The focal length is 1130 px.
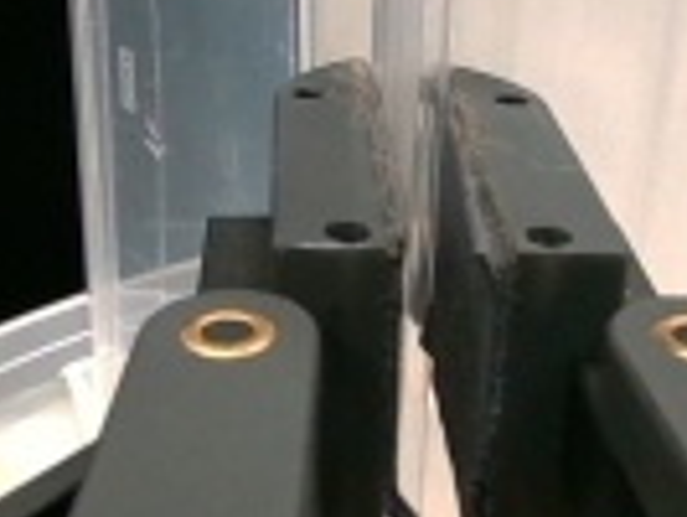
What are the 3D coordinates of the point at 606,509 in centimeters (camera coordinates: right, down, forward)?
(1.8, 1.6, 7.8)

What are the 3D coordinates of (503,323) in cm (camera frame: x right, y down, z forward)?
(1.1, 0.4, 7.9)

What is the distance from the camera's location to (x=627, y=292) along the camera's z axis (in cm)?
8.0

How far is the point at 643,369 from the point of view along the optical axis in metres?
0.072

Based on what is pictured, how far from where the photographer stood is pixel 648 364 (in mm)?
72

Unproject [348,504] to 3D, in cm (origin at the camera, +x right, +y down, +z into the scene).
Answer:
(0.0, 1.8, 8.5)

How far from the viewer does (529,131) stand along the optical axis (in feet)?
0.307

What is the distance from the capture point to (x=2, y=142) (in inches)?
45.38

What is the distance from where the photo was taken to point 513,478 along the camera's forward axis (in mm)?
83

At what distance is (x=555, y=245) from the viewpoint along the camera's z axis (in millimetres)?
80

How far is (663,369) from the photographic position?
0.072 meters

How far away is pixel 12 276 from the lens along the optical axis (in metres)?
1.218
